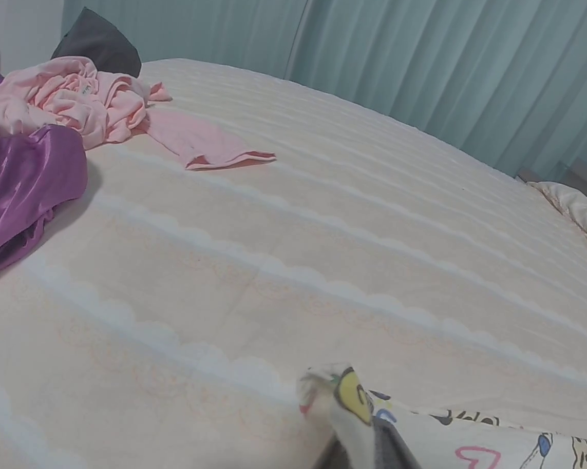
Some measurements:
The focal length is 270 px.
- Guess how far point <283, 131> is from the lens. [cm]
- 42.8 centimetres or so.
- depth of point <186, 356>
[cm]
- Point <186, 356> sits about 12.4 centimetres away.
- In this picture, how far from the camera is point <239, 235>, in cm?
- The depth is 20.3 centimetres.
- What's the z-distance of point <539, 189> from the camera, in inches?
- The depth is 30.6 inches.
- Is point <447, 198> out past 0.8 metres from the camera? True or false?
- false
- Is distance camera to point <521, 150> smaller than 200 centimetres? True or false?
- true
